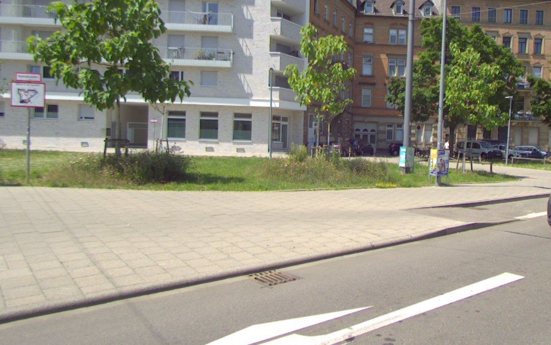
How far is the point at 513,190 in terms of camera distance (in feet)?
45.7

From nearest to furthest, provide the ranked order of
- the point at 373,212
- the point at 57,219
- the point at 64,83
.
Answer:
the point at 57,219, the point at 373,212, the point at 64,83

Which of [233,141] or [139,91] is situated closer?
[139,91]

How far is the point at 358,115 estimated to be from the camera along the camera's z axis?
50.3m

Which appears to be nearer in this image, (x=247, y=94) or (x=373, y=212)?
(x=373, y=212)

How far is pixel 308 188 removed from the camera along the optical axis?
39.4 feet

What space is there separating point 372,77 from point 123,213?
150ft

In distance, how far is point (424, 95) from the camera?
1274 inches

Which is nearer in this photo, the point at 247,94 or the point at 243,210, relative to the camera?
the point at 243,210

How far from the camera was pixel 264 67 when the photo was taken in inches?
1403

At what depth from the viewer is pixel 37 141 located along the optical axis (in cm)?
3791

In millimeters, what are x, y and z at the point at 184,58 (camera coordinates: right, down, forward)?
(-7291, -8809, 35386)

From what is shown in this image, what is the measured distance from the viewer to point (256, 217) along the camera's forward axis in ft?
25.9

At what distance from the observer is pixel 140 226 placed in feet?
23.0

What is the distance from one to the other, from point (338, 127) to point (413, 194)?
115ft

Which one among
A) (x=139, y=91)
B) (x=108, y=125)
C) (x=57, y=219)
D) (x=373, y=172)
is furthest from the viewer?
(x=108, y=125)

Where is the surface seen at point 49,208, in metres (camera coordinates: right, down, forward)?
(-3.97, 0.60, 8.14)

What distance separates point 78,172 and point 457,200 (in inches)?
402

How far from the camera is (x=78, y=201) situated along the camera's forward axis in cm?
887

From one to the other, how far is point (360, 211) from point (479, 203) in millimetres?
4696

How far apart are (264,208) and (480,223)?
437cm

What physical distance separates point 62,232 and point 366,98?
46904 mm

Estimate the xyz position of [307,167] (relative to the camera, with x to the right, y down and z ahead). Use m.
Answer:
(1.06, -0.18, 14.30)
